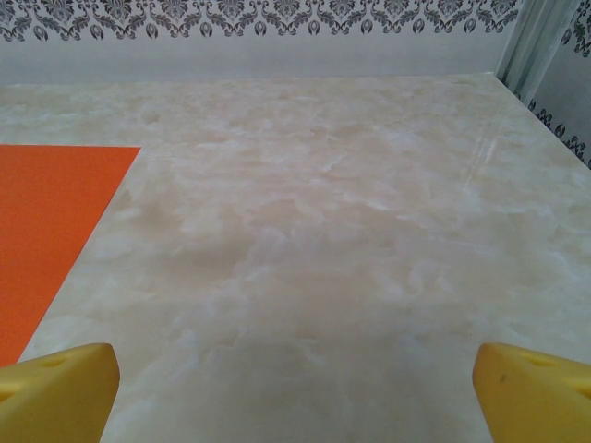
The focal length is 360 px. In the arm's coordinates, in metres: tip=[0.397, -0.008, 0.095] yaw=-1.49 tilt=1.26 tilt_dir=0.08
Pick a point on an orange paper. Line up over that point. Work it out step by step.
Orange paper: at (58, 189)
Where the gripper would land: below the picture
Gap right in the picture ≈ -0.180 m
Gap up in the picture ≈ 0.174 m
Picture right, in the arm's axes = (cos(yaw), sin(yaw)) = (cos(-1.49), sin(-1.49)) = (0.081, -0.997)
Picture up, in the arm's axes = (-sin(yaw), cos(yaw)) = (0.997, 0.081)
Move = gap right × picture right + gap up × picture up = -0.180 × (0.081, -0.997) + 0.174 × (0.997, 0.081) = (0.159, 0.194) m
New position = tip + move = (0.397, -0.008) + (0.159, 0.194) = (0.556, 0.186) m
Length of the move = √(0.159² + 0.194²) = 0.251 m
Lined up to begin with (within 0.02 m)? 0.251 ≥ 0.02, so no
